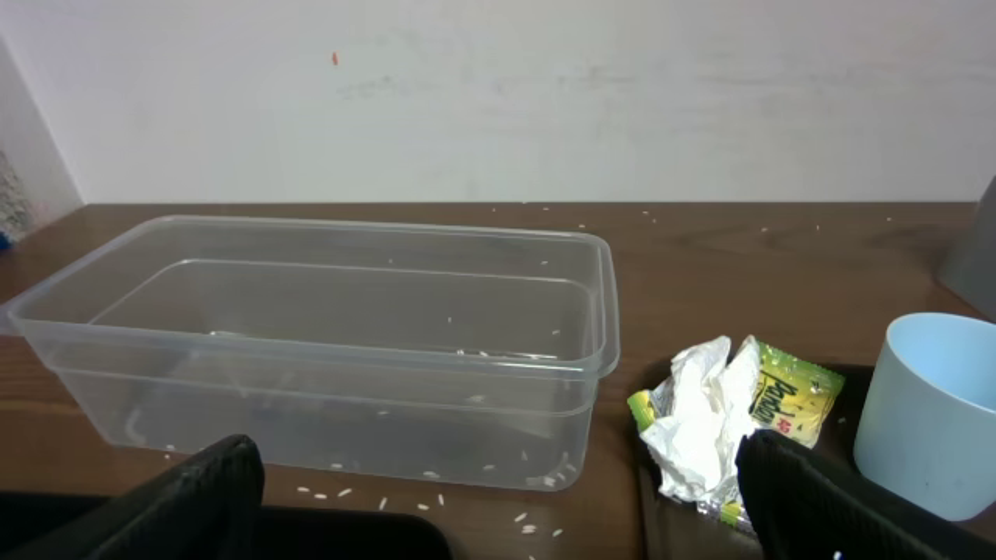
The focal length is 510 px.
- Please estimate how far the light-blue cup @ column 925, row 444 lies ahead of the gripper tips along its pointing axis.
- 10.4 centimetres
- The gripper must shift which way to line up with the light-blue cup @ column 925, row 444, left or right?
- right
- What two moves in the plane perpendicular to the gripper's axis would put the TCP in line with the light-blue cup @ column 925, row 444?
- 19.6 centimetres to the right, 9.7 centimetres down
